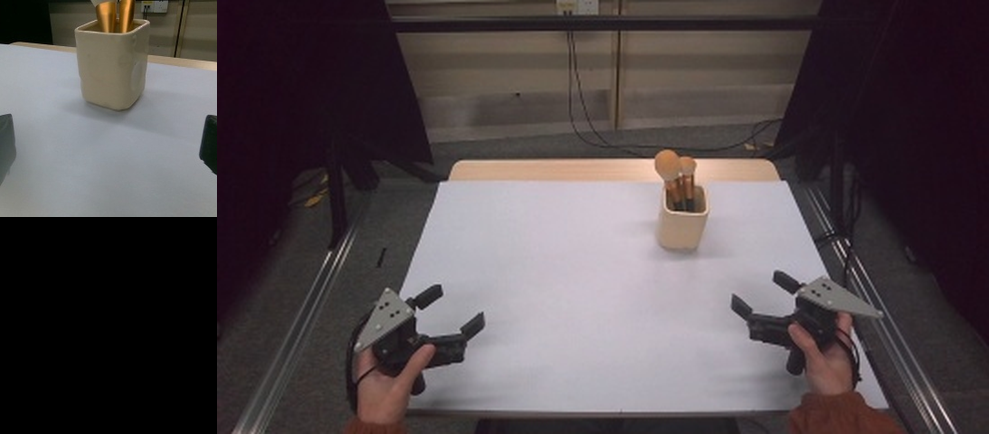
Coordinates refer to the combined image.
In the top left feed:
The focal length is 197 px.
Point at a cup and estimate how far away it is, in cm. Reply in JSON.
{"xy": [112, 61], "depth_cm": 23.3}
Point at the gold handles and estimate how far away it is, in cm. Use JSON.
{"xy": [115, 14], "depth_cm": 27.2}
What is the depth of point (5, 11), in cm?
119.2
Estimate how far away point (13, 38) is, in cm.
128.1
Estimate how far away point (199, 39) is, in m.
1.29
